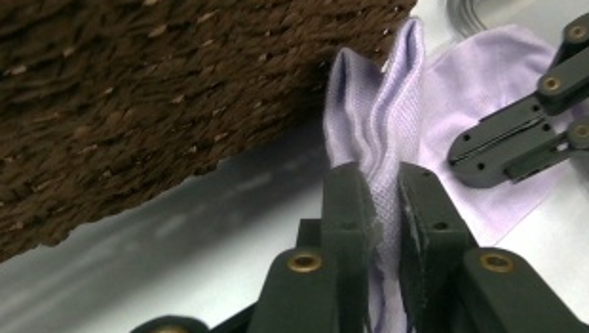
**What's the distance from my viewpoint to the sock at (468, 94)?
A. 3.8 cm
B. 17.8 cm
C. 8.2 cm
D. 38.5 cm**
B

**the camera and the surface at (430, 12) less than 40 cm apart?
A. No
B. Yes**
B

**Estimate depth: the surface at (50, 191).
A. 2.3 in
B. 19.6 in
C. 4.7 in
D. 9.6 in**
C

